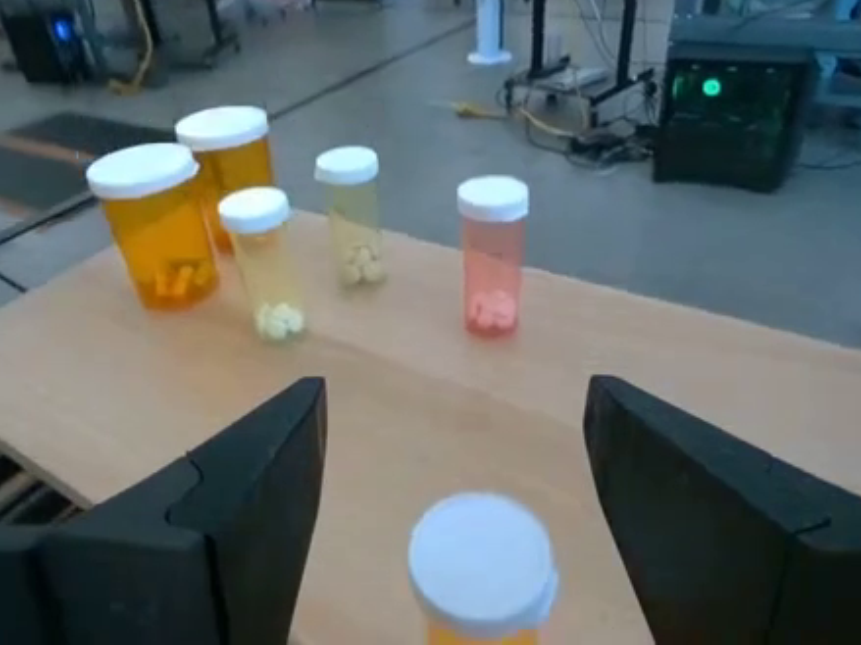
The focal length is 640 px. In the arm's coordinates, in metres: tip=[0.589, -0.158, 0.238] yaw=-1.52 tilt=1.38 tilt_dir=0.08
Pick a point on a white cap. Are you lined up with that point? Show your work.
White cap: at (481, 549)
Where the gripper would land if lowered vertically: (474, 511)
Offset right in the picture ≈ 0.001 m
Offset up in the picture ≈ -0.008 m
Picture right, in the arm's axes = (cos(yaw), sin(yaw)) = (cos(-1.52), sin(-1.52)) = (0.051, -0.999)
Picture up, in the arm's axes = (-sin(yaw), cos(yaw)) = (0.999, 0.051)
Move = offset right × picture right + offset up × picture up = 0.001 × (0.051, -0.999) + (-0.008) × (0.999, 0.051) = (-0.008, -0.001) m
Target = tip + move = (0.589, -0.158) + (-0.008, -0.001) = (0.581, -0.159) m
Length of the move = √((-0.008)² + (-0.001)²) = 0.008 m
Lined up (within 0.02 m)? 0.008 < 0.02, so yes
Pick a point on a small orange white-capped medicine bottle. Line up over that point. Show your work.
Small orange white-capped medicine bottle: at (142, 181)
Where the gripper would land if lowered vertically: (474, 511)
Offset right in the picture ≈ -0.122 m
Offset up in the picture ≈ 0.167 m
Picture right, in the arm's axes = (cos(yaw), sin(yaw)) = (cos(-1.52), sin(-1.52)) = (0.051, -0.999)
Picture up, in the arm's axes = (-sin(yaw), cos(yaw)) = (0.999, 0.051)
Move = offset right × picture right + offset up × picture up = -0.122 × (0.051, -0.999) + 0.167 × (0.999, 0.051) = (0.161, 0.130) m
Target = tip + move = (0.589, -0.158) + (0.161, 0.130) = (0.750, -0.028) m
Length of the move = √(0.161² + 0.130²) = 0.207 m
Lined up to begin with (within 0.02 m)? 0.207 ≥ 0.02, so no
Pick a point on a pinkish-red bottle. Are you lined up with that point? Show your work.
Pinkish-red bottle: at (491, 195)
Where the gripper would land if lowered vertically: (474, 511)
Offset right in the picture ≈ 0.020 m
Offset up in the picture ≈ 0.138 m
Picture right, in the arm's axes = (cos(yaw), sin(yaw)) = (cos(-1.52), sin(-1.52)) = (0.051, -0.999)
Picture up, in the arm's axes = (-sin(yaw), cos(yaw)) = (0.999, 0.051)
Move = offset right × picture right + offset up × picture up = 0.020 × (0.051, -0.999) + 0.138 × (0.999, 0.051) = (0.139, -0.013) m
Target = tip + move = (0.589, -0.158) + (0.139, -0.013) = (0.728, -0.171) m
Length of the move = √(0.139² + (-0.013)²) = 0.140 m
Lined up (within 0.02 m)? 0.140 ≥ 0.02, so no
